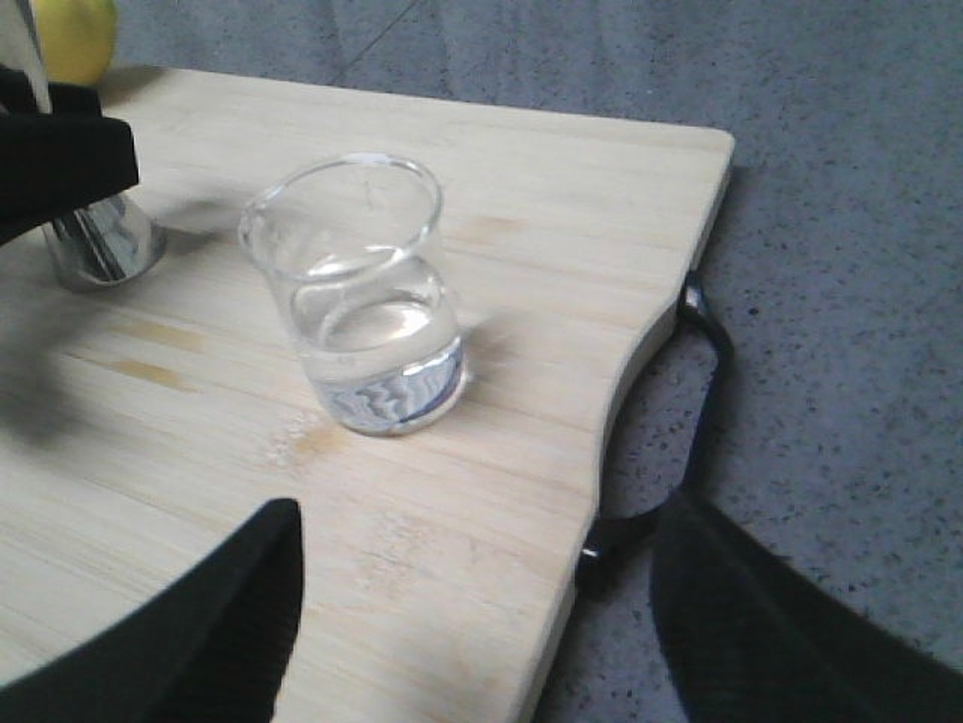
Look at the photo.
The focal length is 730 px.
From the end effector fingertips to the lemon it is 0.346m.
